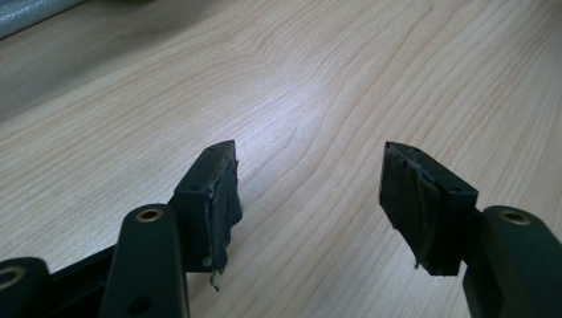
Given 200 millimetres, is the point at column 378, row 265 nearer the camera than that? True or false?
True.
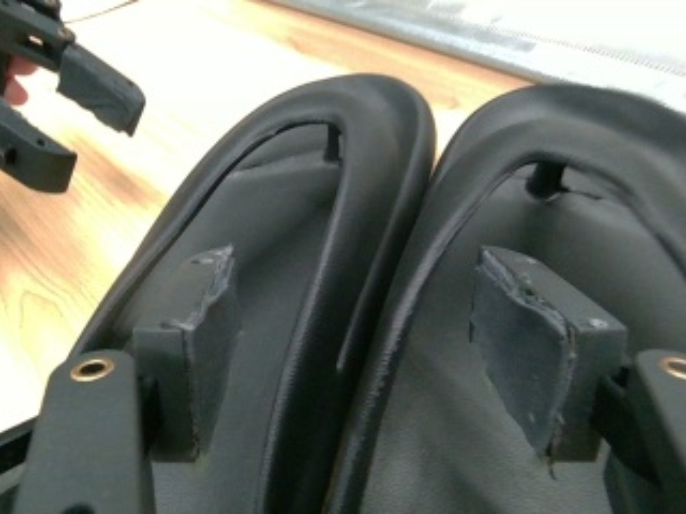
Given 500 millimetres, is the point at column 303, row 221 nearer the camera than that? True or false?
True.
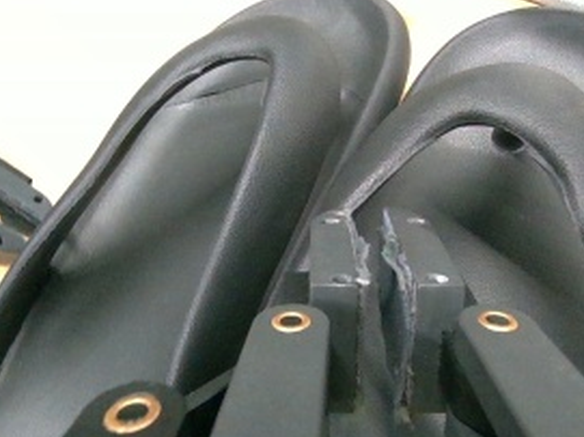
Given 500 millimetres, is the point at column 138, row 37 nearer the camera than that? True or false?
True.
